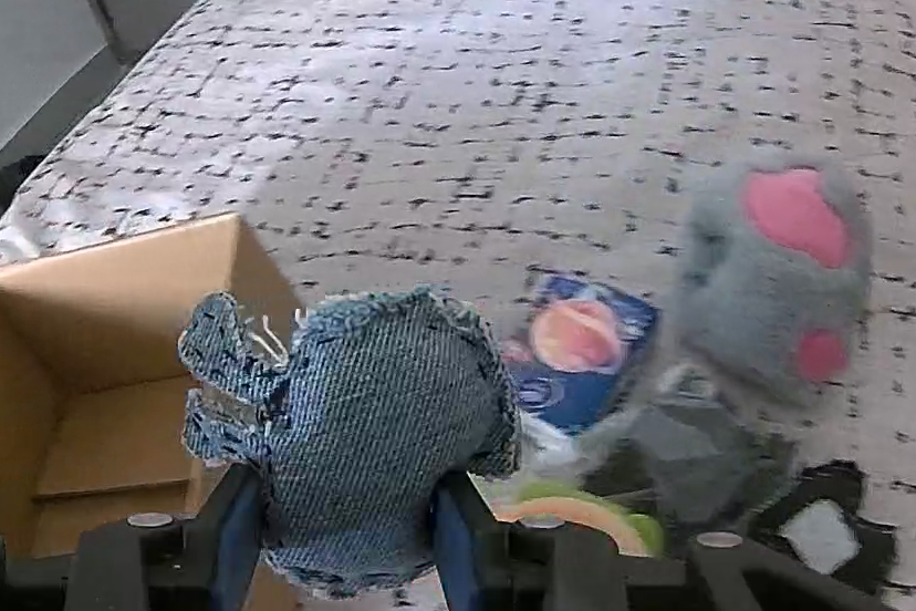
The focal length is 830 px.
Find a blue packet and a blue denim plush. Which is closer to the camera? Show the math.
Blue packet: at (580, 348), depth ≈ 32.7 cm
Blue denim plush: at (389, 393), depth ≈ 12.9 cm
Comparison: 12.9 < 32.7
Closer to the camera: blue denim plush
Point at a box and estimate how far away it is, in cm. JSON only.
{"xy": [63, 368], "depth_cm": 42.3}
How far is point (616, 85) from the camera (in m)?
0.478
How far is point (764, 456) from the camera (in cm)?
26.2
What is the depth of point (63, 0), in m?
1.681
